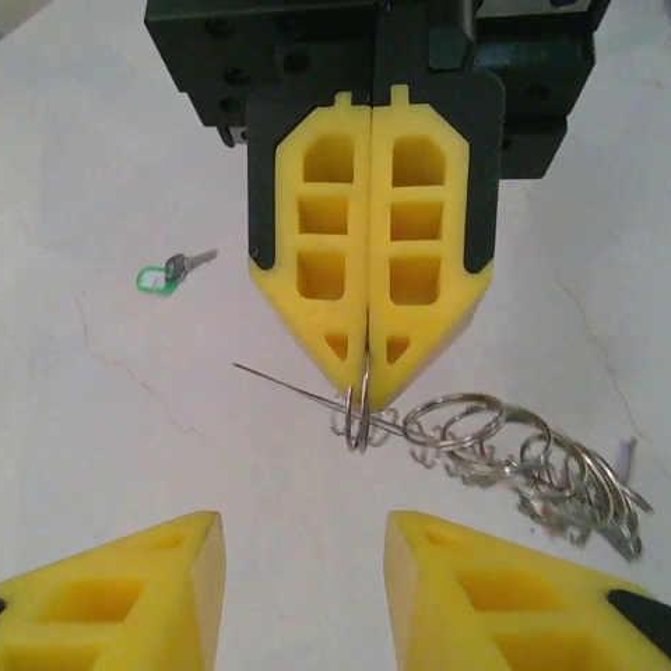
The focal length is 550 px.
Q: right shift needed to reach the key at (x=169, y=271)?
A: No
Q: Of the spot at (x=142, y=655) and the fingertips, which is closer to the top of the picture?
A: The fingertips
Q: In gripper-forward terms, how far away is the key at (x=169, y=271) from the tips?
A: About 36.4cm
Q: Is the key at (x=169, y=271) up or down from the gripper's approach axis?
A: Down
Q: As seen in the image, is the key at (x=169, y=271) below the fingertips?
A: No
